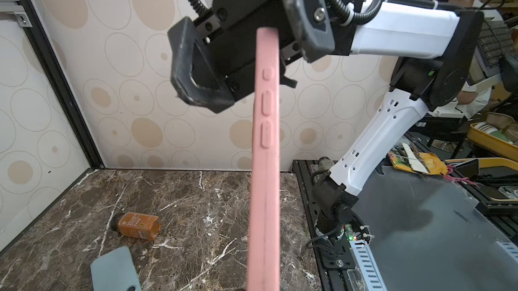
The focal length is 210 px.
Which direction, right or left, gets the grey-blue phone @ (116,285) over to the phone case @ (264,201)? right
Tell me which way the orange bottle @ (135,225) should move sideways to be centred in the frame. right
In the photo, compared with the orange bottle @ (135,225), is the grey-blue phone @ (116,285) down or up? down
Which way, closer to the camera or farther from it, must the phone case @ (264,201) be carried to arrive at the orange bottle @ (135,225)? farther
